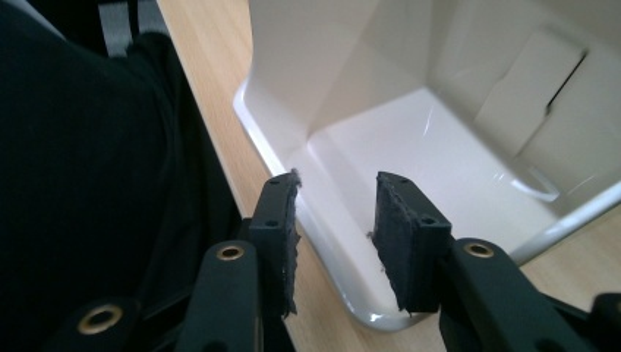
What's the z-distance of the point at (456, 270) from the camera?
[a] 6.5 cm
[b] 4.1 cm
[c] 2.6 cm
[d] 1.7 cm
[a] 6.5 cm
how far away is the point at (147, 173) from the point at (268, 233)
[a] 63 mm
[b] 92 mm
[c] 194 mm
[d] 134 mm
[c] 194 mm
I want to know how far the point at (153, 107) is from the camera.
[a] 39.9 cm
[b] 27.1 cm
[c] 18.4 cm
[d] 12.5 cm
[b] 27.1 cm
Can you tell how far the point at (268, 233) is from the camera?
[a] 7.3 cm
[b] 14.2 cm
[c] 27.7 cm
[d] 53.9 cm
[a] 7.3 cm
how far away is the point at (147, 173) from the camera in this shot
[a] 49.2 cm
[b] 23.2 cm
[b] 23.2 cm
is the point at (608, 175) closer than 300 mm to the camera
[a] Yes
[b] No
[a] Yes
